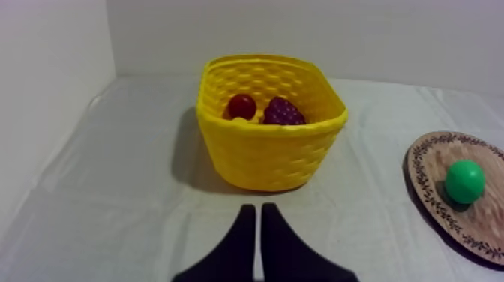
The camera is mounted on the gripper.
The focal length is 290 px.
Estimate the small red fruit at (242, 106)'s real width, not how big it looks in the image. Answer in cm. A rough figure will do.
The small red fruit at (242, 106): about 5 centimetres.

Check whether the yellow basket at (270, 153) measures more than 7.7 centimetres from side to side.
yes

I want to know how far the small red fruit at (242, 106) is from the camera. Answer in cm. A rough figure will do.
Its depth is about 48 centimetres.

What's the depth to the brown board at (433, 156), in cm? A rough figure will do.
Roughly 42 centimetres from the viewpoint.

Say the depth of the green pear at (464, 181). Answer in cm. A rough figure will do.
32 centimetres or so.

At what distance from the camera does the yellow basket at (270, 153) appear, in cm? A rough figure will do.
About 32 centimetres.

